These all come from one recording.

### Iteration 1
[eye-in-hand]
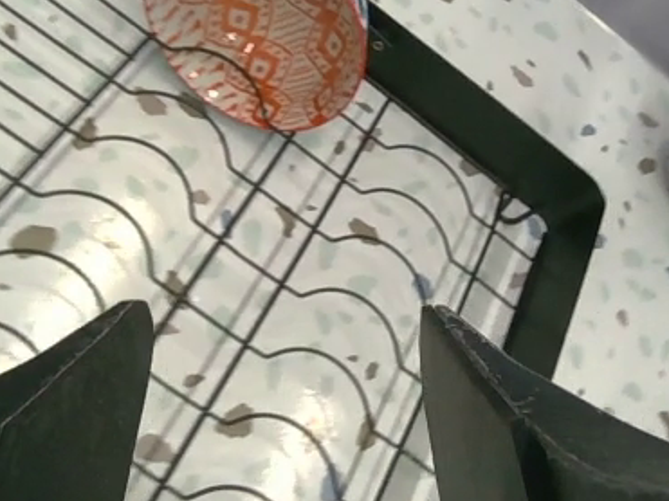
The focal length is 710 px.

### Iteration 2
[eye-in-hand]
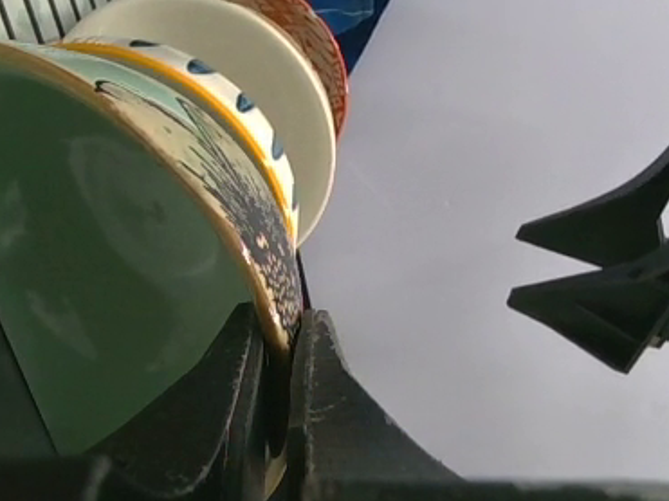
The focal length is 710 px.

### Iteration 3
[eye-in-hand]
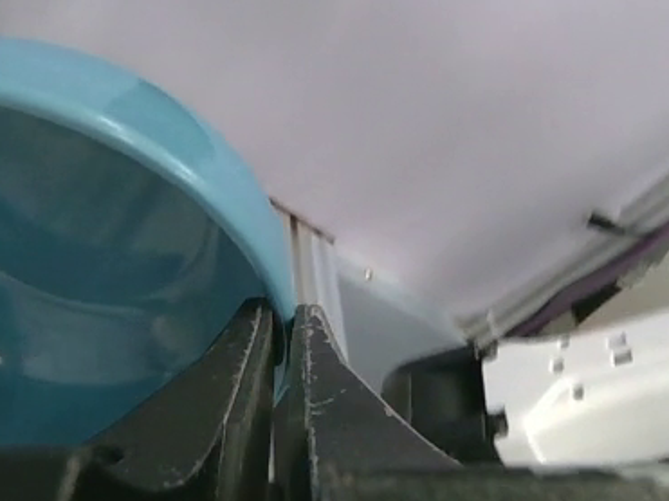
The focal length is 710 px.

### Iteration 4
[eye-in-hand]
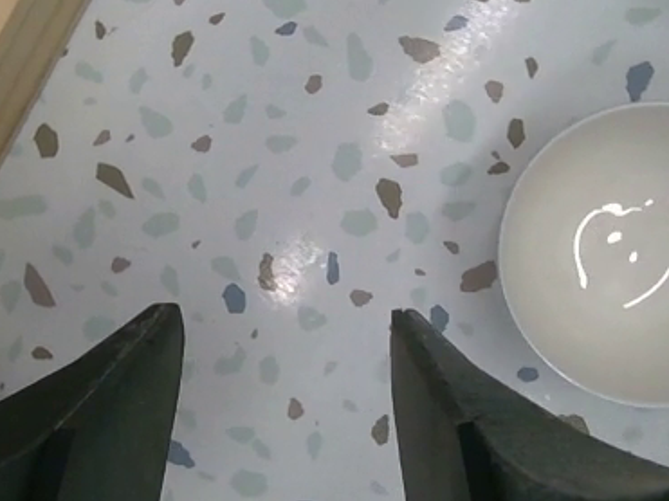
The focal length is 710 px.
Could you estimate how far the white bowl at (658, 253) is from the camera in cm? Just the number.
33.0
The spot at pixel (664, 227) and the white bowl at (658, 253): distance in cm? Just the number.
1.2
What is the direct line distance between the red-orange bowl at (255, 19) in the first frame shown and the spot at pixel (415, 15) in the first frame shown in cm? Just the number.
16.7
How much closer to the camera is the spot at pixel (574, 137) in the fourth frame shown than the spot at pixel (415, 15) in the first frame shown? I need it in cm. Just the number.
17.3
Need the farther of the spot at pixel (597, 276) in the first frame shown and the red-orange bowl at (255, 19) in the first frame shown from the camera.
spot at pixel (597, 276) in the first frame shown
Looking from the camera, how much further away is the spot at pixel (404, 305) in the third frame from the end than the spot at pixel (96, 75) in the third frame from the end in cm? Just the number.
65.5
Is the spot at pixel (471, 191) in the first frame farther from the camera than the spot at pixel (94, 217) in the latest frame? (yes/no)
yes
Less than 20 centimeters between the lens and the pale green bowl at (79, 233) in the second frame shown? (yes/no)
yes
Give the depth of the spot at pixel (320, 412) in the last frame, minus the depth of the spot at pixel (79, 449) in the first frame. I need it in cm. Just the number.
25.7
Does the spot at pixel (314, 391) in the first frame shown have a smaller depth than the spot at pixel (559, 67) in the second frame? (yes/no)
yes
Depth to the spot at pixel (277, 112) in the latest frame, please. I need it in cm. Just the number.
35.5
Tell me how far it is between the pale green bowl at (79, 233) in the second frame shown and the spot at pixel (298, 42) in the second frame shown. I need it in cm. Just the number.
18.7
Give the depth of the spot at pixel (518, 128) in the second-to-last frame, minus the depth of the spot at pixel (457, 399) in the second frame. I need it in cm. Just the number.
-22.9
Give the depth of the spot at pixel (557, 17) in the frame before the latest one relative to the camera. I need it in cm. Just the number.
52.3
